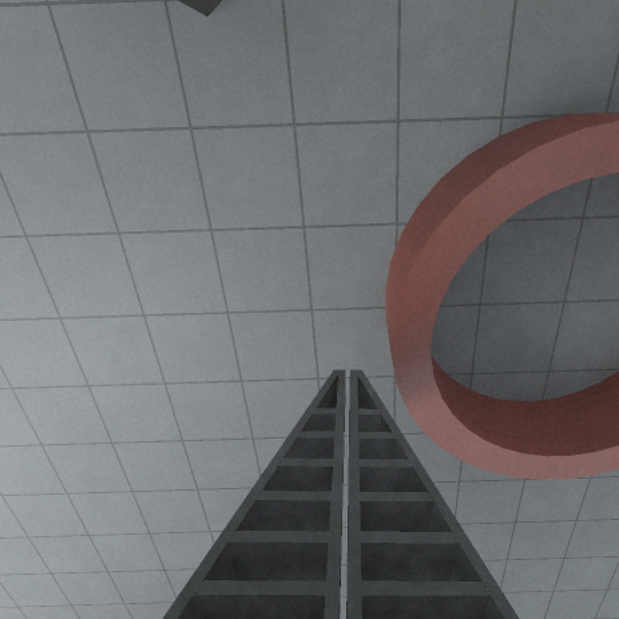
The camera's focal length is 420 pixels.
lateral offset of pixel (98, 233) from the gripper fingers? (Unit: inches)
2.6 in to the left

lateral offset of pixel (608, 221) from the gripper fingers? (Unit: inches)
2.7 in to the right

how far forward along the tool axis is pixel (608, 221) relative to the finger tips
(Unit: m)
about 0.018 m

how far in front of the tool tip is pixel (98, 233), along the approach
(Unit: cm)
about 1.8 cm

